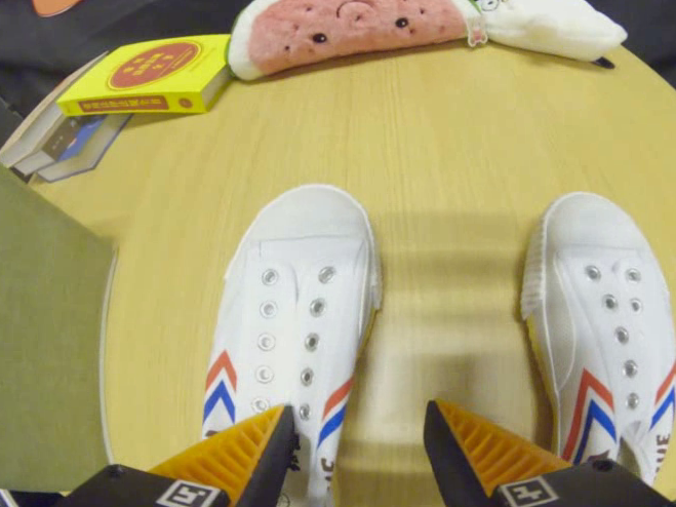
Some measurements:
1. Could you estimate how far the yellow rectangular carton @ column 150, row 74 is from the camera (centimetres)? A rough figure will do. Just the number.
32
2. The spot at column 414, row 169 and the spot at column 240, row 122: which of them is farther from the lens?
spot at column 240, row 122
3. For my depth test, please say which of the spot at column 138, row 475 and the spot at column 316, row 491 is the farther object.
spot at column 316, row 491
